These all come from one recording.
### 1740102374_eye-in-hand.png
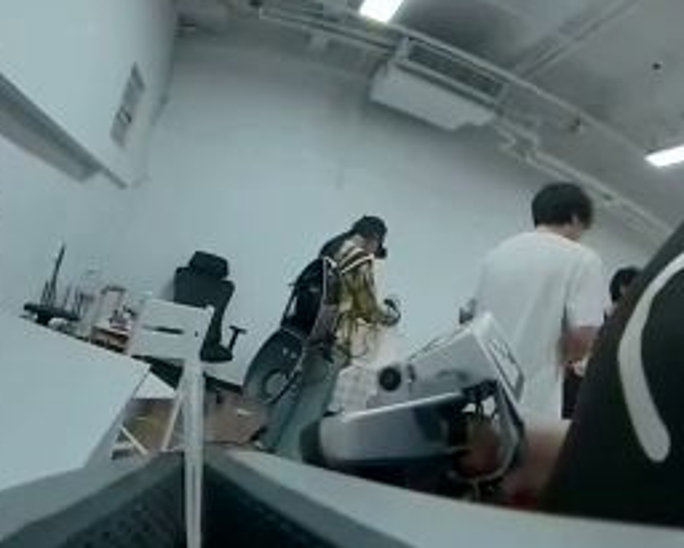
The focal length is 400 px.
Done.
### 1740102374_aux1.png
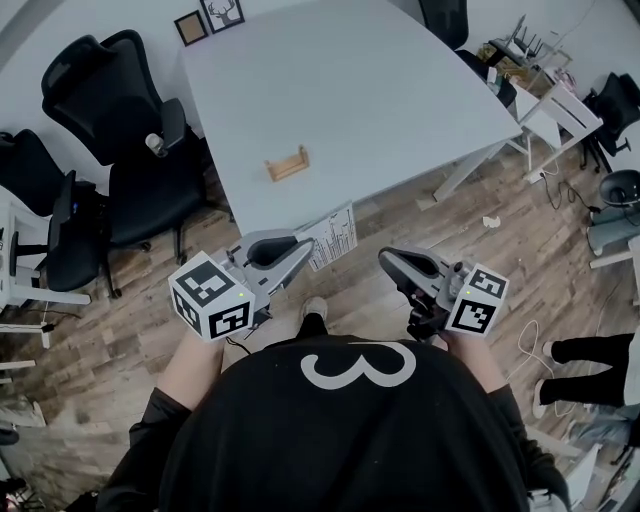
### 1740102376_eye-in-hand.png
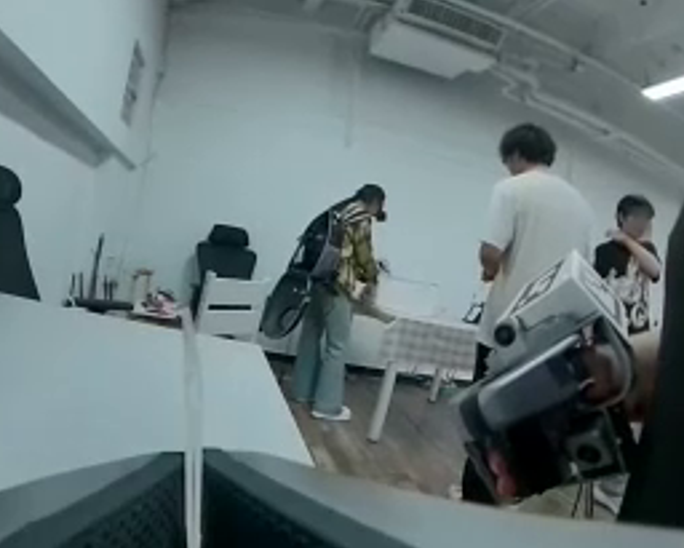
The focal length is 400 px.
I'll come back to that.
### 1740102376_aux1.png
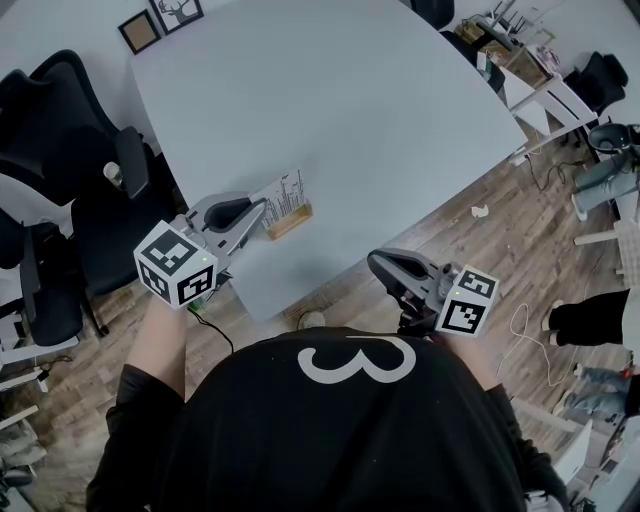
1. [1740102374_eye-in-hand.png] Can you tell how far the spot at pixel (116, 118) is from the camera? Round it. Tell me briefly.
2.2 metres or so.
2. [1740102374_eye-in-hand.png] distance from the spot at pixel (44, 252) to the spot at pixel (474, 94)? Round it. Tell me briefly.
Close to 3.3 metres.
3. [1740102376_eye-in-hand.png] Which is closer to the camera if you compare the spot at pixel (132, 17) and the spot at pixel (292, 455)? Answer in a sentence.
The spot at pixel (292, 455) sits closer.
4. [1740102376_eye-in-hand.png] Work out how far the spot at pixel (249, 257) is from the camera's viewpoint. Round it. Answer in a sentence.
It's roughly 3.1 metres from the lens.
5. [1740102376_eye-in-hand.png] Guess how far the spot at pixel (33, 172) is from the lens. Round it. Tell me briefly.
Approximately 1.3 metres.
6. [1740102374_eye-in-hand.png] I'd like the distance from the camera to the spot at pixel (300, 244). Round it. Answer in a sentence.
The spot at pixel (300, 244) sits about 3.4 metres away.
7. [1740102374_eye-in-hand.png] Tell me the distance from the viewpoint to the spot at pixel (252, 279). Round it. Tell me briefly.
Depth: 3.2 metres.
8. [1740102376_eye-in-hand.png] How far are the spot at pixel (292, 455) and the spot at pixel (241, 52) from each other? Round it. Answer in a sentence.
I get 3.4 metres.
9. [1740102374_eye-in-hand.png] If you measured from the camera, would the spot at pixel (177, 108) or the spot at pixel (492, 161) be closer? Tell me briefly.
the spot at pixel (177, 108)
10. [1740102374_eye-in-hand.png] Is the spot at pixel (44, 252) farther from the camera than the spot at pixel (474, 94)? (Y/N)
N.
